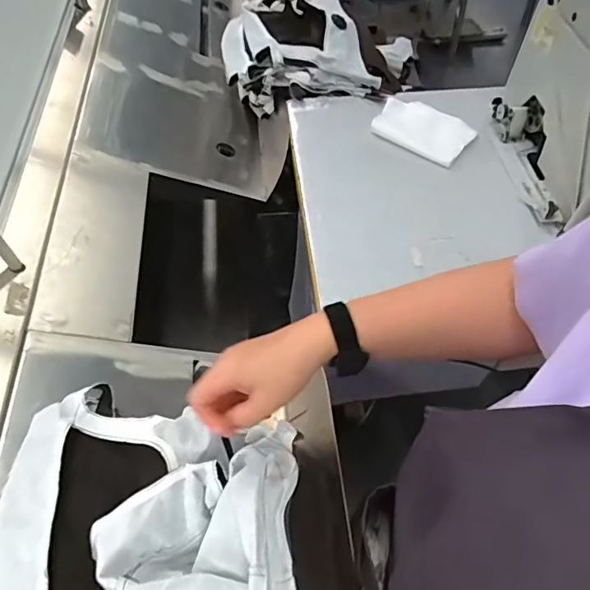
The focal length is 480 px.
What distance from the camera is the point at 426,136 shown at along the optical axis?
893 mm

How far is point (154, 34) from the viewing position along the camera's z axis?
3.668 ft

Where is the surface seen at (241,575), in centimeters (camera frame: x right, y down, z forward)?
(-5.1, 26.6, 45.9)

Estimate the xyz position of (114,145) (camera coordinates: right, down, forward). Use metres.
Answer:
(-0.331, -0.274, 0.887)

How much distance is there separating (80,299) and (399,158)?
23.24 inches

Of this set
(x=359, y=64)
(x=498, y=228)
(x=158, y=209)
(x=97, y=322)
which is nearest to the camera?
(x=97, y=322)

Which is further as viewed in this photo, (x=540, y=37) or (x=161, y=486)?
(x=540, y=37)

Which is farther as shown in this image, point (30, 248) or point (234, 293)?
point (234, 293)

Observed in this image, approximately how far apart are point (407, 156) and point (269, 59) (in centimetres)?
33.2

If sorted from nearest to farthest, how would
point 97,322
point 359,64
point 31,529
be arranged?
point 31,529 < point 97,322 < point 359,64

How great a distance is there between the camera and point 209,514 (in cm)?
48.5

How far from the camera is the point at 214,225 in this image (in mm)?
1313

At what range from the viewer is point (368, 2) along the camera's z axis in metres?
1.998

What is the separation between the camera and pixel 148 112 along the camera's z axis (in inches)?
39.54

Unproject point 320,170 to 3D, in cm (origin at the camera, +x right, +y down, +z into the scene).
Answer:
(4.5, -21.8, 84.7)

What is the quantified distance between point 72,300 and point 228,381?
369 millimetres

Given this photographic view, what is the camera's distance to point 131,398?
2.039 ft

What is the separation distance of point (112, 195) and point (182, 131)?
0.269 metres

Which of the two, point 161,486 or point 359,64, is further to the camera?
point 359,64

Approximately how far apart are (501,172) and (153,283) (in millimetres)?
875

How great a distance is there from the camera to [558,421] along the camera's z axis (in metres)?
0.217

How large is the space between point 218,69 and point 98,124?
38.1 cm

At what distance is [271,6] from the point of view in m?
1.093
